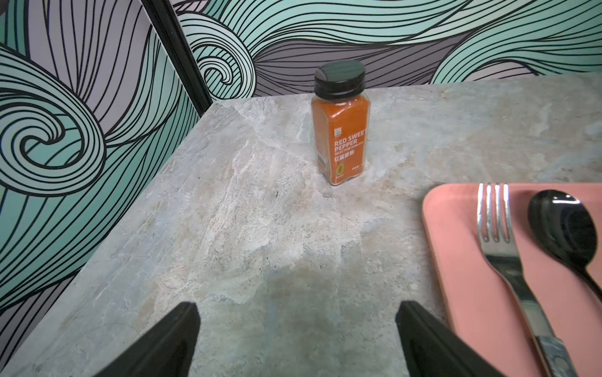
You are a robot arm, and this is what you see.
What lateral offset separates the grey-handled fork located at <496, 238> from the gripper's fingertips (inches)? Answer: 6 inches right, more or less.
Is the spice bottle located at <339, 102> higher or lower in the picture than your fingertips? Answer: In the picture, the spice bottle located at <339, 102> appears higher than the fingertips.
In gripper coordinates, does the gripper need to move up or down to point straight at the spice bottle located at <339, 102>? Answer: To aim directly at the spice bottle located at <339, 102>, the end effector must shift, in its own frame, up.
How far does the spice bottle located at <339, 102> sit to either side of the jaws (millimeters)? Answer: For the spice bottle located at <339, 102>: 35 millimeters right.
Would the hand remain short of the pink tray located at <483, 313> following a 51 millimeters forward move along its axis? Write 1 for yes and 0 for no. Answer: 0
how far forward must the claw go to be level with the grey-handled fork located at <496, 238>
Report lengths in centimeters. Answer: The grey-handled fork located at <496, 238> is 7 centimeters ahead.
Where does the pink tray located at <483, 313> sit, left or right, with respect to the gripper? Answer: Looks like right.
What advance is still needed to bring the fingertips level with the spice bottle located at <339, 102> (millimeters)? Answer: The spice bottle located at <339, 102> is 124 millimeters ahead.
